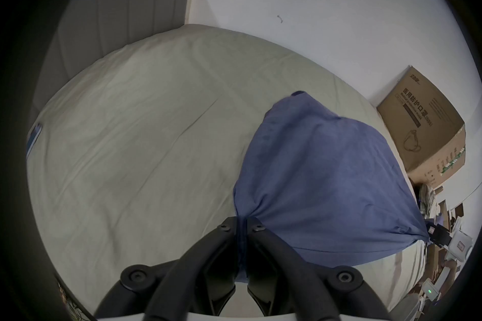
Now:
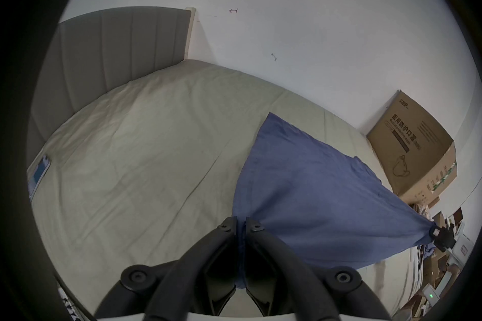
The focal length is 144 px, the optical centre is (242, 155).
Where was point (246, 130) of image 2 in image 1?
[253, 76]
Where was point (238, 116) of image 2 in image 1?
[243, 65]
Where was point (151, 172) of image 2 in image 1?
[141, 112]
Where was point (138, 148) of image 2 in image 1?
[130, 93]
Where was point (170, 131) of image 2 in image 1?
[167, 75]
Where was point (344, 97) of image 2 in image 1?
[354, 64]
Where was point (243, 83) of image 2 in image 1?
[248, 41]
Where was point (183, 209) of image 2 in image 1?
[174, 149]
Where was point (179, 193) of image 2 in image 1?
[171, 131]
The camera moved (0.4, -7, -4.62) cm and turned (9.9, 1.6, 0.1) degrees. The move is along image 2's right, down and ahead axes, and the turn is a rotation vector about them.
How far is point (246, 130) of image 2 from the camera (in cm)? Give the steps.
In image 1: (253, 76)
Lens distortion: too large to triangulate
Estimated depth ≈ 41.7 cm
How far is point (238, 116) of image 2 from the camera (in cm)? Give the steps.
In image 1: (243, 65)
Lens distortion: too large to triangulate
Estimated depth ≈ 45.3 cm
